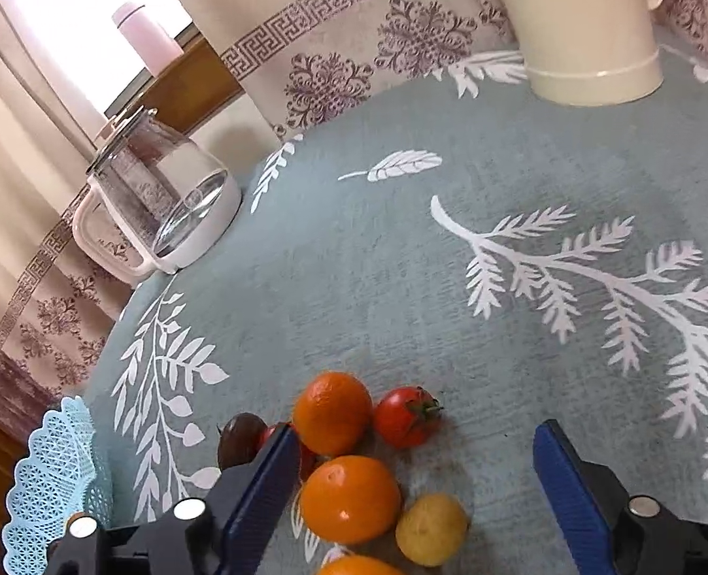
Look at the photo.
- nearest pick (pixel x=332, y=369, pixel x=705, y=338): pixel x=705, y=338
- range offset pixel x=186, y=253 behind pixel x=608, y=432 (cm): 34.5
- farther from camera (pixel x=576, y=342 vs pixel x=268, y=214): pixel x=268, y=214
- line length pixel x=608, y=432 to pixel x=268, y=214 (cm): 36.9
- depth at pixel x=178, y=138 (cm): 44.1
